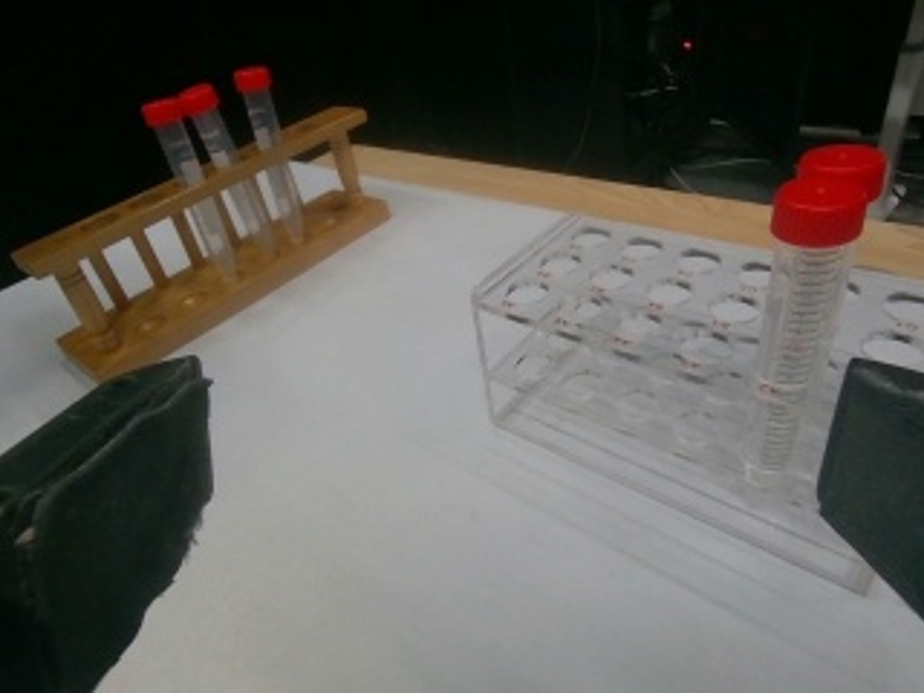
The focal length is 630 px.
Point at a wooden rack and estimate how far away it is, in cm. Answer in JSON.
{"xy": [137, 327], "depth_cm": 39.3}
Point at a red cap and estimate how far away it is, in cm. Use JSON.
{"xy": [818, 220], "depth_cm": 15.3}
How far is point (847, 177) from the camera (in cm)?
16.3
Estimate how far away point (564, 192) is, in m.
0.524
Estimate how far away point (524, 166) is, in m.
1.652
